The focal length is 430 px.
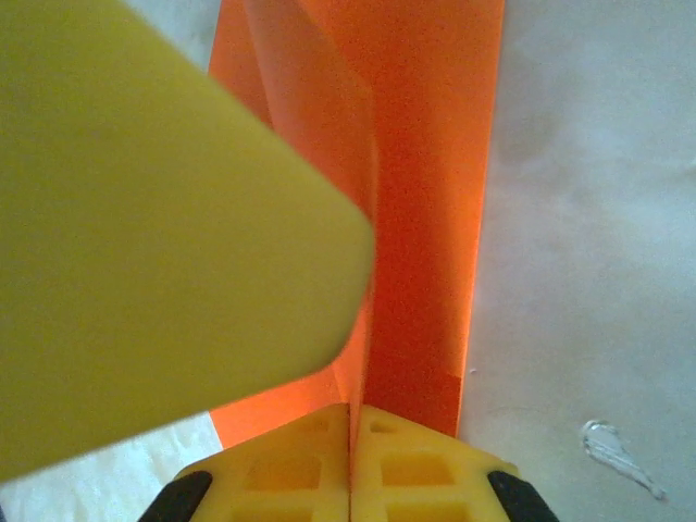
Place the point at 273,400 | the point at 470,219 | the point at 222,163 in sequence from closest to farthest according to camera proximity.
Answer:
the point at 222,163, the point at 470,219, the point at 273,400

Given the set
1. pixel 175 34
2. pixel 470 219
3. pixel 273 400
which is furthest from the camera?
pixel 175 34

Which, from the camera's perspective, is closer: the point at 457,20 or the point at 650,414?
the point at 650,414

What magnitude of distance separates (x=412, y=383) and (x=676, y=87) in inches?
2.70

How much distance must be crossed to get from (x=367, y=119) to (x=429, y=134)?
18 millimetres

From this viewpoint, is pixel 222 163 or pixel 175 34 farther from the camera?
pixel 175 34

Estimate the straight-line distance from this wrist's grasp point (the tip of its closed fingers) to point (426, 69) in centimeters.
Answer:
8.1

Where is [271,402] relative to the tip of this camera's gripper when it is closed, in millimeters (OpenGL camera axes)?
(-22, -2, -23)

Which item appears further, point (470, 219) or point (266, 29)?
point (266, 29)

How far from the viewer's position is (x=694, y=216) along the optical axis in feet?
0.207

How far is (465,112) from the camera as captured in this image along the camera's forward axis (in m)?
0.088

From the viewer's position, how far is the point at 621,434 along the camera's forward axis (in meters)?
0.067

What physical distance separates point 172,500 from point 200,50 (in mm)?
154

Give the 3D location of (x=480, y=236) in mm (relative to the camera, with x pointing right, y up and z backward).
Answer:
(26, 6, -84)

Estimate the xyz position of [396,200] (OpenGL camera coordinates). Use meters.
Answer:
(0.011, 0.015, -0.096)

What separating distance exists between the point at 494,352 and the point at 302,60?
0.302 ft

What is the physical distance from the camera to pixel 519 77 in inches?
3.21

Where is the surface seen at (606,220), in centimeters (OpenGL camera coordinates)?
(4.3, 0.8, -7.0)

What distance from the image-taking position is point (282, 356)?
3.5 centimetres

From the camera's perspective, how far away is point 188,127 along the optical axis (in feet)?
0.082

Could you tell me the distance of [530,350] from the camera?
0.076 meters

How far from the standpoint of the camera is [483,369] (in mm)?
82

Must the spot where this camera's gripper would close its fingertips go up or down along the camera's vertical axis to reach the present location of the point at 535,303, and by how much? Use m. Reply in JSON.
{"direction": "up", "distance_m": 0.028}

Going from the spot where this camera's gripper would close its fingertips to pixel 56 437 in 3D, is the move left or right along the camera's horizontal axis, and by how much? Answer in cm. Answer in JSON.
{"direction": "left", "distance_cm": 1.8}

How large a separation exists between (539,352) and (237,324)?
6.2 cm

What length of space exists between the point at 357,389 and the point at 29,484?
24.6 cm

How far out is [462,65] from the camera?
0.089 meters
